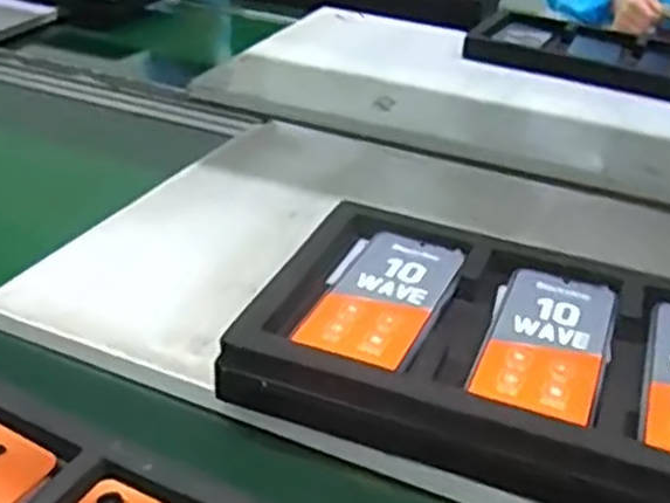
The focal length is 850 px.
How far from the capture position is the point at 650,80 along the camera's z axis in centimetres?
124.9

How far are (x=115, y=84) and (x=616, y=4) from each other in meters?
0.940

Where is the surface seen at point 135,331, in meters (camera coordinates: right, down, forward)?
(-0.167, 0.067, 0.710)

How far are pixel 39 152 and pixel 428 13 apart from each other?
0.737 m

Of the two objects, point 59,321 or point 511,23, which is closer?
point 59,321

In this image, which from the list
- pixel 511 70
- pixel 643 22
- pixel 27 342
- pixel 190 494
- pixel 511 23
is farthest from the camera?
pixel 643 22

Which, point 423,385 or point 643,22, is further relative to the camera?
point 643,22

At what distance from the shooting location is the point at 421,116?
110.5 centimetres

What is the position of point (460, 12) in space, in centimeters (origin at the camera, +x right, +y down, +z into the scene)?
(22.9, -43.7, 154.2)

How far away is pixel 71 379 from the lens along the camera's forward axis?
61.2 centimetres

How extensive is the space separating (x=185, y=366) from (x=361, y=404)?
15.8 cm

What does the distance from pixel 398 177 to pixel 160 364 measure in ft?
1.272

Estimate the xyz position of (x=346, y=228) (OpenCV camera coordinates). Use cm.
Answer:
(1.0, -1.9, 68.7)

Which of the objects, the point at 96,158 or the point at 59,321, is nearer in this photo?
the point at 59,321

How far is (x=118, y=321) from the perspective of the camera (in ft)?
2.323

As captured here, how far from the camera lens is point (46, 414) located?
56.4 centimetres

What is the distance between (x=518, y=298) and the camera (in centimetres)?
61.5

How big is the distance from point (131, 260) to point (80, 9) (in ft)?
2.505

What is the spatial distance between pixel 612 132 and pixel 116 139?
68.8 cm

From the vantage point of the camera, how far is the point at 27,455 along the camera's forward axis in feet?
1.766

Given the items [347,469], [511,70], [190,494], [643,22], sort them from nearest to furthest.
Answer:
1. [190,494]
2. [347,469]
3. [511,70]
4. [643,22]

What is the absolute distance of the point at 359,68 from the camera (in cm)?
118.7

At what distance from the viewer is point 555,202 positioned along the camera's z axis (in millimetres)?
844
